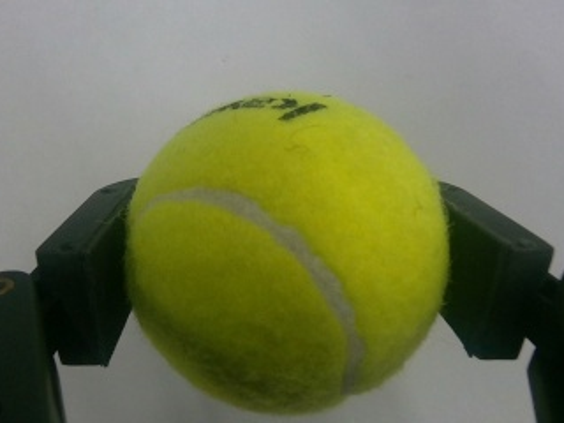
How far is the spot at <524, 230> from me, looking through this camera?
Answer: 0.082 metres
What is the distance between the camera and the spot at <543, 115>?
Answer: 0.183 metres
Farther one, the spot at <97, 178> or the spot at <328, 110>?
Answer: the spot at <97, 178>
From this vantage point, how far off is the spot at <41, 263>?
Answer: 0.067 metres
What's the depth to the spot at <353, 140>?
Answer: 0.072 metres
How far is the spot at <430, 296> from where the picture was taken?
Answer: 0.076 metres
